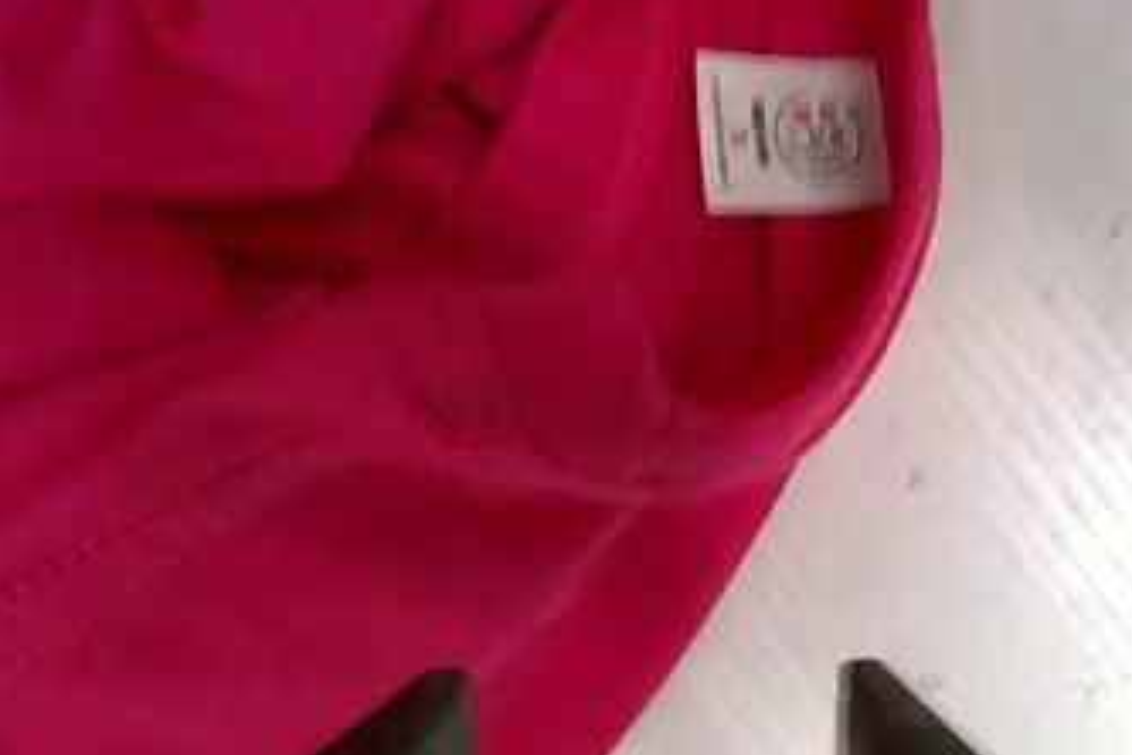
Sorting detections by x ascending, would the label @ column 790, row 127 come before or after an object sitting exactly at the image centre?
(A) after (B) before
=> A
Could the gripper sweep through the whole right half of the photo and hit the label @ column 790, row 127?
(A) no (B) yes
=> B
